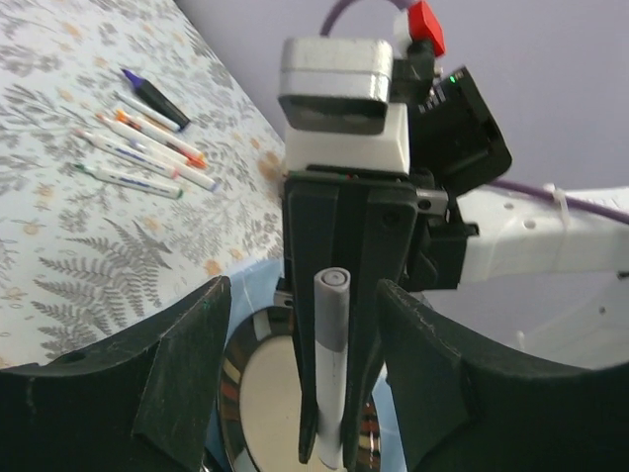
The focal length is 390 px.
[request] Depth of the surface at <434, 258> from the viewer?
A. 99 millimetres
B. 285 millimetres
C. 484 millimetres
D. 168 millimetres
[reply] B. 285 millimetres
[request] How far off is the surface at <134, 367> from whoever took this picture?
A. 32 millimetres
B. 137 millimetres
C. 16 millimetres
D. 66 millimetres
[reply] D. 66 millimetres
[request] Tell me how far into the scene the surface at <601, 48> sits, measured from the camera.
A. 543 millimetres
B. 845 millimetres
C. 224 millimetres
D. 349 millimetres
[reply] A. 543 millimetres
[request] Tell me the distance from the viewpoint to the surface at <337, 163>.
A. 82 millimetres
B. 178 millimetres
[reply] B. 178 millimetres
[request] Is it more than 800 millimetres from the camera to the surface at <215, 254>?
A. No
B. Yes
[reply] A. No
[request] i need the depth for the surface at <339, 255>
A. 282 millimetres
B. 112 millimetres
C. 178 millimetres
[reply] C. 178 millimetres
